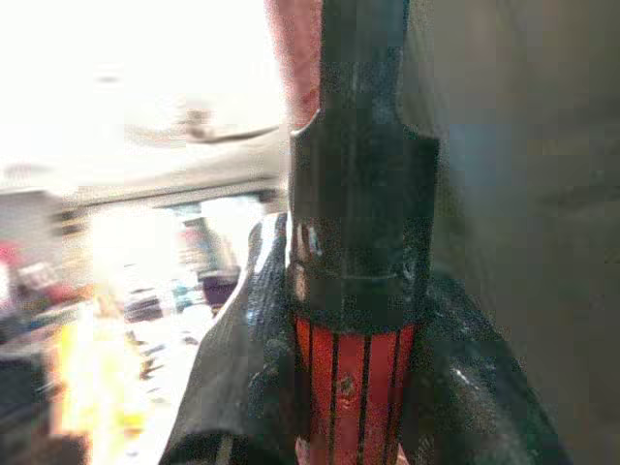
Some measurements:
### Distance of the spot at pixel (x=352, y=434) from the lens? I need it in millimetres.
69 mm

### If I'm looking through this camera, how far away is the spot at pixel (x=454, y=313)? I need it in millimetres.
63 mm

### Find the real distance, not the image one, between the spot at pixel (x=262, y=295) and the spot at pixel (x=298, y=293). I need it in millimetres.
7 mm

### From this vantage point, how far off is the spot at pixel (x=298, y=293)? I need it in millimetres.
63 mm

